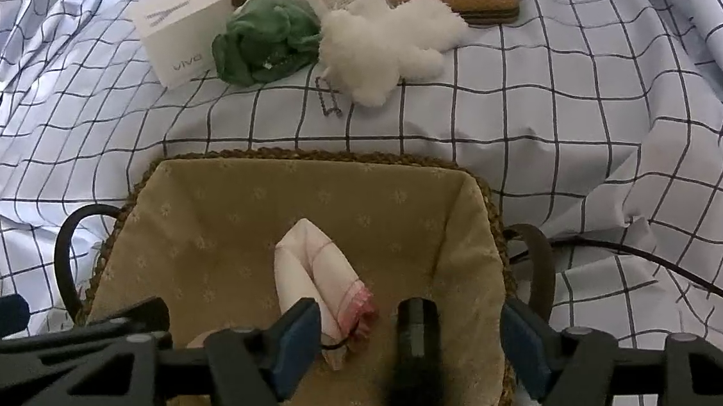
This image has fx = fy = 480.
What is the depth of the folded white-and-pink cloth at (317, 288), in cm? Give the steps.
Physical span ≈ 7.3 cm
Opposite edges: (277, 243), (358, 334)
Span in the image = √((358 − 277)² + (334 − 243)²) = 122 px
Depth = focal length × physical span ÷ span in the image = 480 × 7.3 ÷ 122 = 28.7 cm
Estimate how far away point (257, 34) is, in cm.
29.4
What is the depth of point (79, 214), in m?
0.227
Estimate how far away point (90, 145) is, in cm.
32.3
